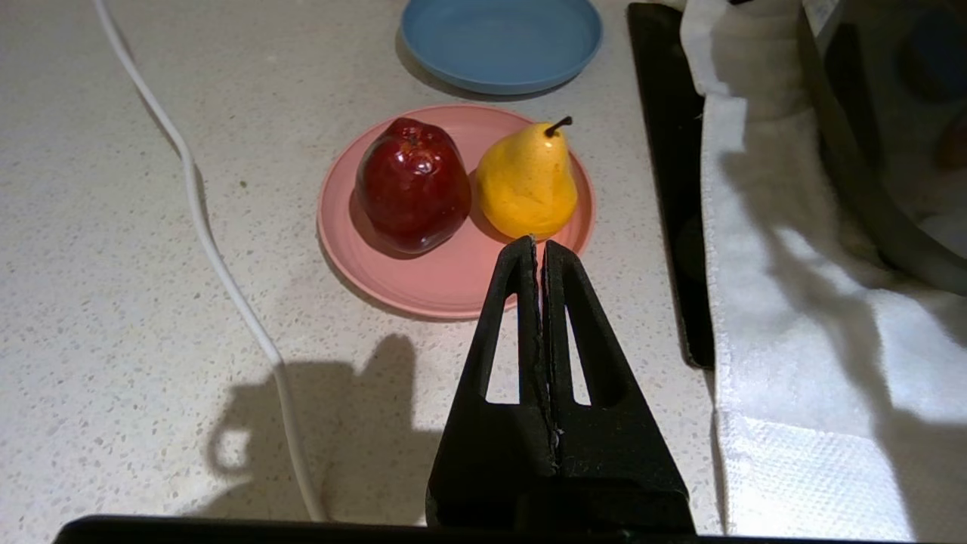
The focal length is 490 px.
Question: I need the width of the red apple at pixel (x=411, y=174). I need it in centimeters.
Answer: Around 7.6 centimeters across.

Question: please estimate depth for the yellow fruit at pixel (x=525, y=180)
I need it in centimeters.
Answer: That's 31.1 centimeters.

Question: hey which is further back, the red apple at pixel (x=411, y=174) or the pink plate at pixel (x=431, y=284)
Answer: The farther one is the pink plate.

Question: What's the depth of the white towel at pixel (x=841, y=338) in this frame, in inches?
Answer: Around 12.7 inches.

